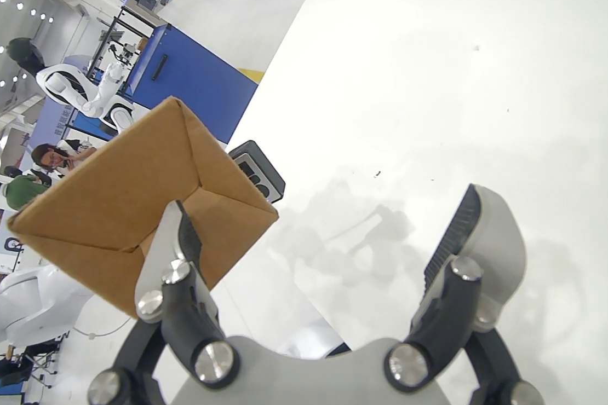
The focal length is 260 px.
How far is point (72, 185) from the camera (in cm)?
10.0
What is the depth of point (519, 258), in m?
0.073
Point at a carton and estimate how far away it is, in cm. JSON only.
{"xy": [131, 194], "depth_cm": 11.6}
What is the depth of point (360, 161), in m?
0.403
